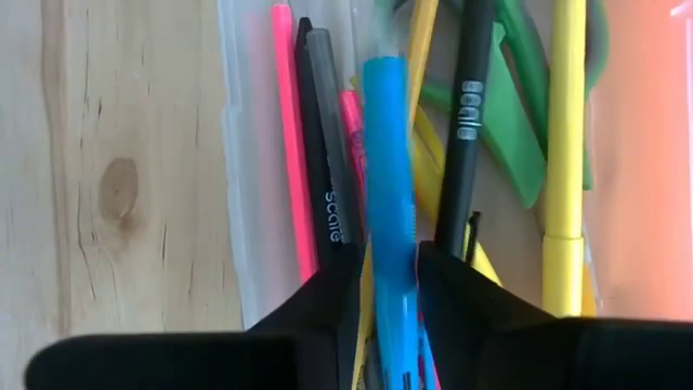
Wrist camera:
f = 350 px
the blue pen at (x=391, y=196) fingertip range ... 0.021 m.
